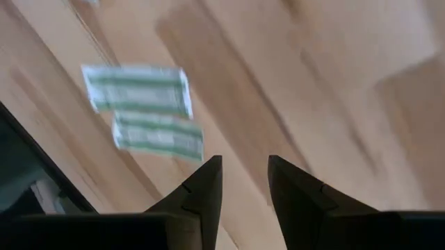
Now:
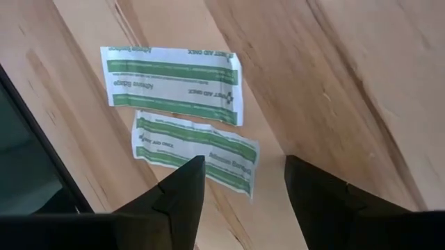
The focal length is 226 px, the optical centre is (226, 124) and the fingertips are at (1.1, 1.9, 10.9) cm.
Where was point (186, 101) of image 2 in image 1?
[153, 103]
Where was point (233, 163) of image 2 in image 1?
[189, 143]
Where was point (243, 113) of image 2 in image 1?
[192, 111]
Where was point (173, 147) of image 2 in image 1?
[146, 137]
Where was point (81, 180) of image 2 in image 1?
[69, 171]
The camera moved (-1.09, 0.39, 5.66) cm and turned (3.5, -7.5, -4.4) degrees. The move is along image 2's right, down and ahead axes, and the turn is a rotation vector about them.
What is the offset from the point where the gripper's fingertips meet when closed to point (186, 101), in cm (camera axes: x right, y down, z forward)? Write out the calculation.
Same point in image 1: (153, 103)
Lens distortion: small
Corrected for the turn = (153, 103) rotated by (-3.5, 7.5, 4.4) degrees = (186, 113)
Parallax in y = 113 - 101 = 12 px
Pixels from centre = 113 - 124 = -11 px
Depth = (focal length * move down - pixels from centre * move ahead) / parallax = (226 * 0.39 - (-11) * 5.66) / 12 = (88.14 - (-62.26)) / 12 = 150.4 / 12 = 12.5 cm
Right of the camera = (x - centre x) * depth / focal length = (186 - 226) * 12.5 / 226 = -2.2 cm
Down from the camera = (y - centre y) * depth / focal length = (101 - 124) * 12.5 / 226 = -1.3 cm
Offset = (right, down, depth) - fingertips = (-2.2, -1.3, 12.5) - (1.1, 1.9, 10.9) = (-3.3, -3.2, 1.6) cm
Between the fingers? no
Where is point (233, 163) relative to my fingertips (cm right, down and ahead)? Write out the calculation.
Same point in image 1: (189, 143)
Lens distortion: small
Corrected for the turn = (189, 143) rotated by (-3.5, 7.5, 4.4) degrees = (217, 155)
Parallax in x = 217 - 233 = -16 px
Pixels from centre = 217 - 226 = -9 px
Depth = (focal length * move right - pixels from centre * move ahead) / parallax = (226 * (-1.09) - (-9) * 5.66) / (-16) = (-246.34 - (-50.94)) / (-16) = -195.4 / (-16) = 12.2 cm
Right of the camera = (x - centre x) * depth / focal length = (233 - 226) * 12.2 / 226 = 0.4 cm
Down from the camera = (y - centre y) * depth / focal length = (163 - 124) * 12.2 / 226 = 2.1 cm
Offset = (right, down, depth) - fingertips = (0.4, 2.1, 12.2) - (1.1, 1.9, 10.9) = (-0.7, 0.2, 1.3) cm
Between the fingers? maybe
